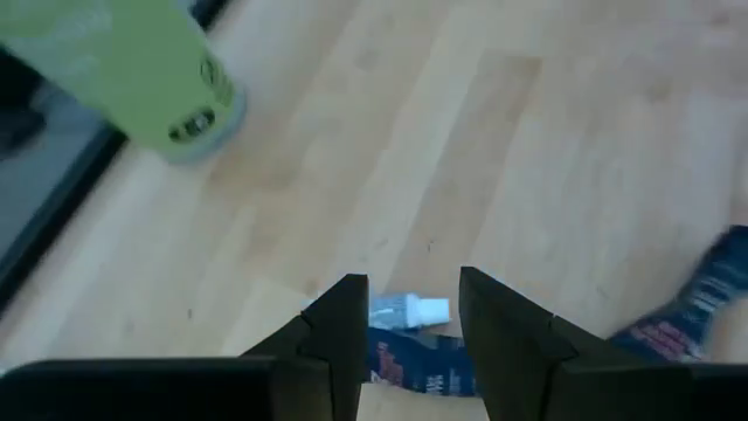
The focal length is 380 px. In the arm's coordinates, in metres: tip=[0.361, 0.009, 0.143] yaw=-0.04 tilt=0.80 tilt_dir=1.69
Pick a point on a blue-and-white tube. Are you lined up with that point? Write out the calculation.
Blue-and-white tube: at (408, 312)
Spot straight below the gripper: (430, 339)
Gap right in the picture ~ -0.013 m
Gap up in the picture ~ 0.017 m
Picture right, in the arm's axes = (cos(yaw), sin(yaw)) = (cos(-0.04), sin(-0.04)) = (0.999, -0.040)
Picture up, in the arm's axes = (-sin(yaw), cos(yaw)) = (0.040, 0.999)
Move = gap right * picture right + gap up * picture up = -0.013 * (0.999, -0.040) + 0.017 * (0.040, 0.999) = (-0.012, 0.018) m
Target = tip + move = (0.361, 0.009) + (-0.012, 0.018) = (0.349, 0.027) m
Length of the move = sqrt((-0.012)**2 + 0.018**2) = 0.022 m
Lined up (within 0.02 m)? 0.022 >= 0.02, so no
